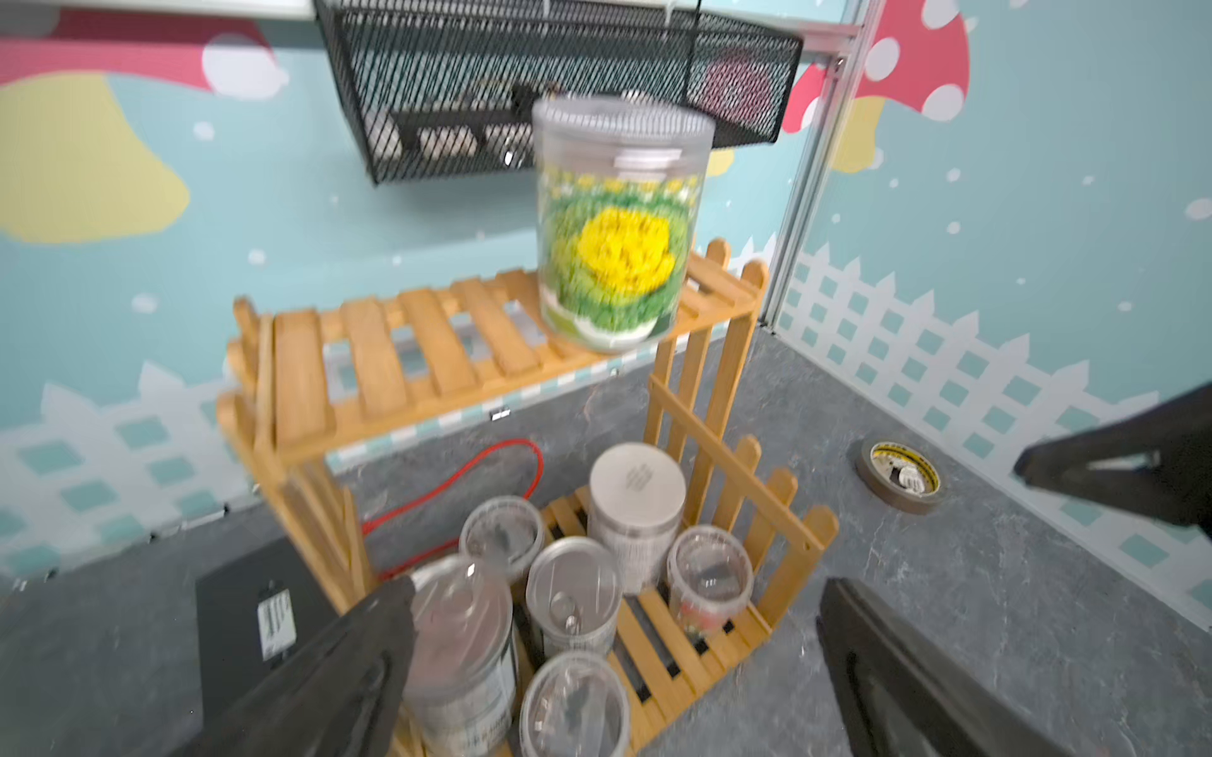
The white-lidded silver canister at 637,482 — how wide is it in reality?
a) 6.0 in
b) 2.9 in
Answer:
b
